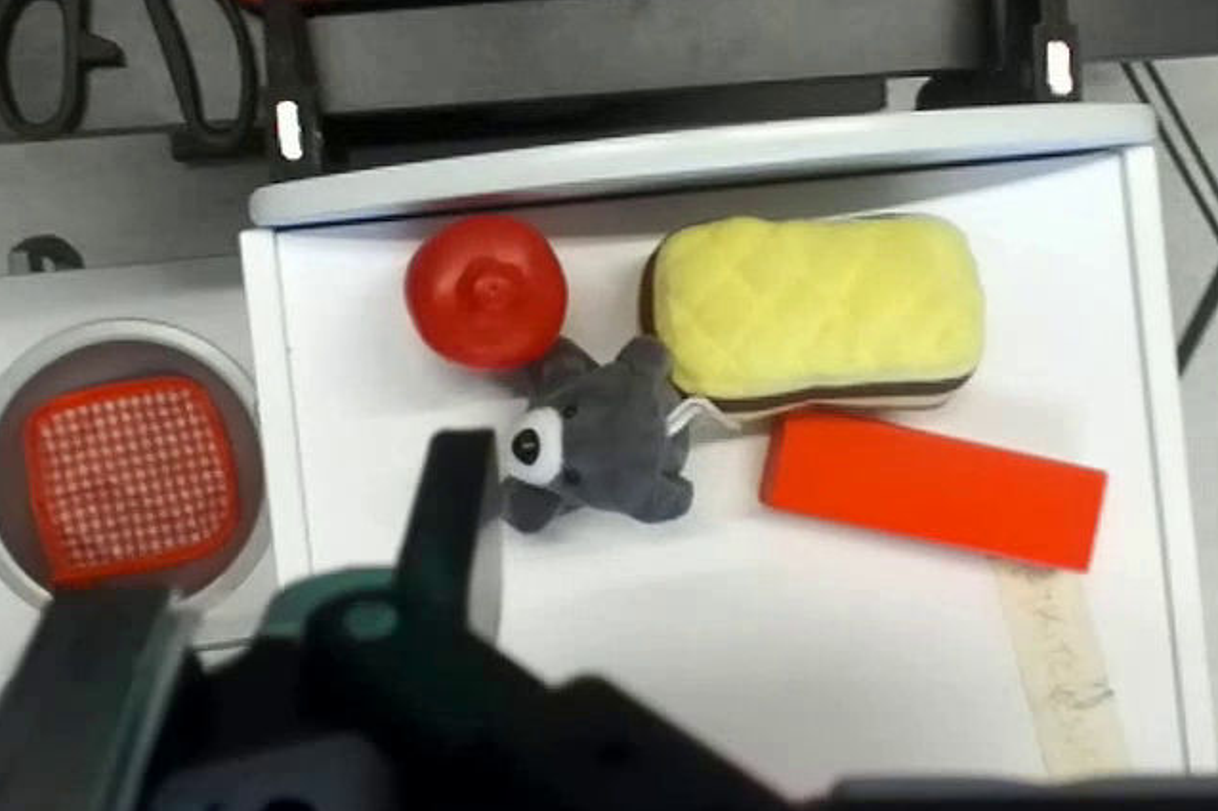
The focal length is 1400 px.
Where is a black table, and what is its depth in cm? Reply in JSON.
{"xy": [638, 44], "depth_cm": 51.6}
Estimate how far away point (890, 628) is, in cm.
39.3
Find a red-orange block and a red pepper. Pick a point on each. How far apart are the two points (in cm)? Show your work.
Red-orange block: pixel (938, 487), depth ~ 38.0 cm
Red pepper: pixel (485, 292), depth ~ 33.4 cm
Difference in the image plane ~ 12.9 cm
Depth difference = 38.0 - 33.4 = 4.6 cm
Total distance = sqrt(difference in the image plane**2 + depth difference**2) = sqrt(12.9**2 + 4.6**2) = 13.7 cm
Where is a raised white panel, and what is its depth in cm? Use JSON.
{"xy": [714, 159], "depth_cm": 33.6}
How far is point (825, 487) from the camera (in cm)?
37.7
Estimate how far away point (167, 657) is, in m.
0.107
